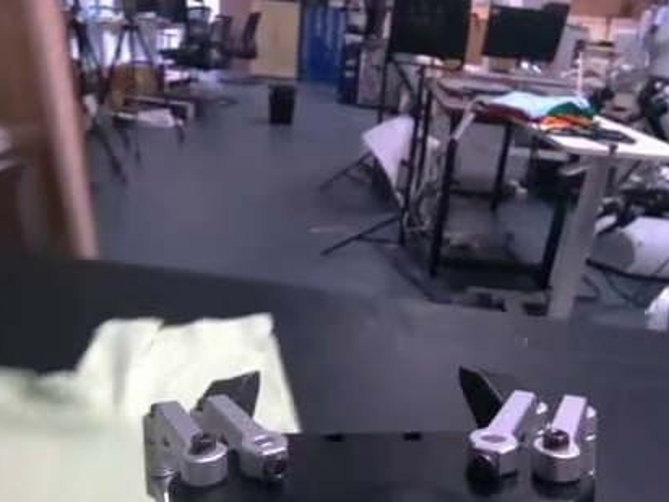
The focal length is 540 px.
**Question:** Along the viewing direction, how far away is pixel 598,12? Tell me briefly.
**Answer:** It's 5.97 meters away.

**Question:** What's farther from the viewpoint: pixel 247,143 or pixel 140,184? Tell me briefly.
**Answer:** That's pixel 247,143.

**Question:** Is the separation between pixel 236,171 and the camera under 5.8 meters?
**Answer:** Yes.

